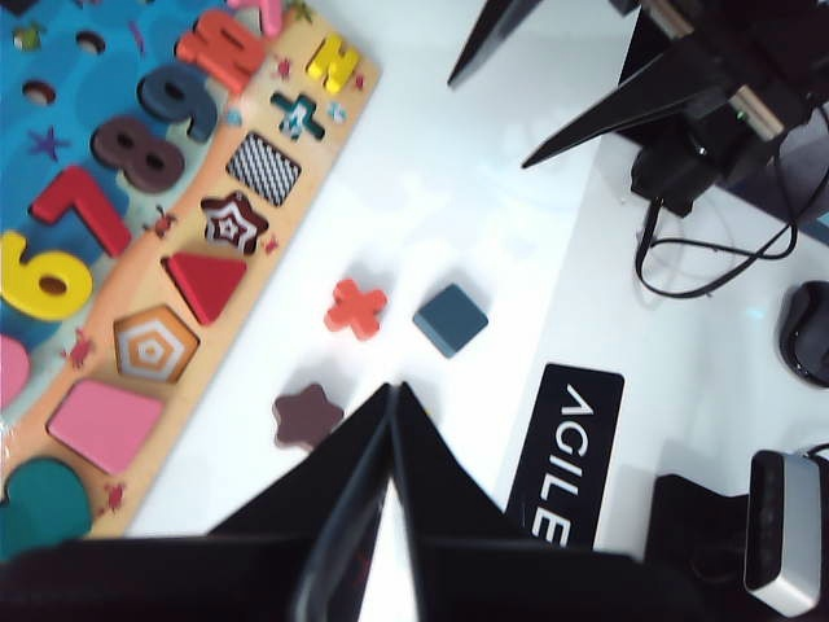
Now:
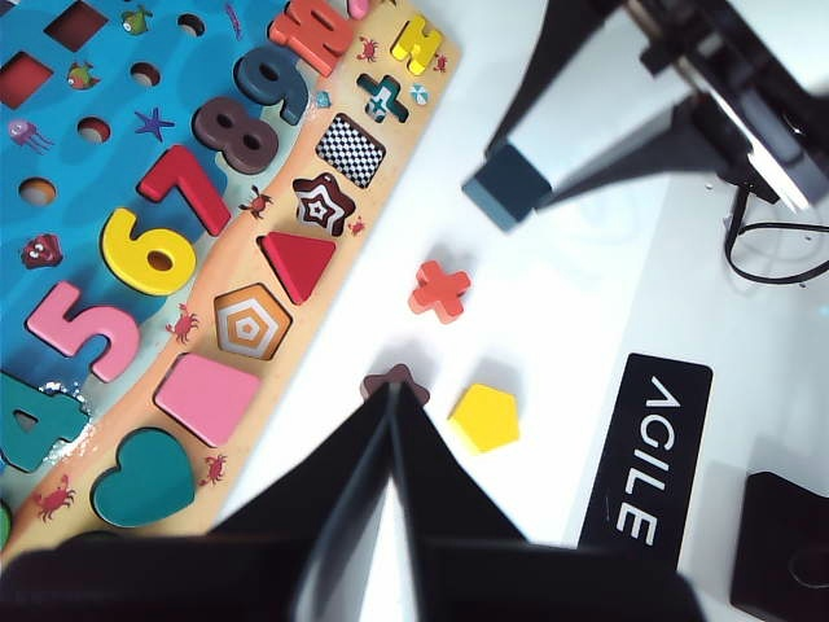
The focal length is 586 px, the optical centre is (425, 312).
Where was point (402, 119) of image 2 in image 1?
[318, 137]
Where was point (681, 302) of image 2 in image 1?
[595, 314]
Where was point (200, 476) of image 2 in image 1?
[98, 505]
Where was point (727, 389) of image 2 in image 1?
[637, 396]
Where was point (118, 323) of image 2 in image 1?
[5, 350]
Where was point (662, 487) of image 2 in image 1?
[575, 492]
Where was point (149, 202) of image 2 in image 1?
[42, 225]
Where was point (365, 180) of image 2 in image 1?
[280, 198]
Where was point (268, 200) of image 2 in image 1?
[174, 220]
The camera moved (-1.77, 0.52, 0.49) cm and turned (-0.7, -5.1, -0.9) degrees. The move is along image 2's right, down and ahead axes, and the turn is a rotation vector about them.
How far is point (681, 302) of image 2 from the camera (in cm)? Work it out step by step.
Match in image 1: (595, 314)
Lens distortion: small
Corrected for the turn = (595, 314) rotated by (0.7, 5.1, 0.9) degrees = (653, 310)
Shift in x = 653 − 681 = -28 px
Pixels from centre = 653 − 425 = 228 px
Depth = (focal length × move right − pixels from centre × move ahead) / shift = (586 × (-1.77) − 228 × 0.49) / (-28) = (-1037.22 − 111.72) / (-28) = -1148.94 / (-28) = 41.0 cm
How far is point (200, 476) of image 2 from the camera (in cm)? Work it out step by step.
Match in image 1: (98, 505)
Lens distortion: small
Corrected for the turn = (98, 505) rotated by (0.7, 5.1, 0.9) degrees = (162, 484)
Shift in x = 162 − 200 = -38 px
Pixels from centre = 162 − 425 = -263 px
Depth = (focal length × move right − pixels from centre × move ahead) / shift = (586 × (-1.77) − (-263) × 0.49) / (-38) = (-1037.22 − (-128.87)) / (-38) = -908.35 / (-38) = 23.9 cm
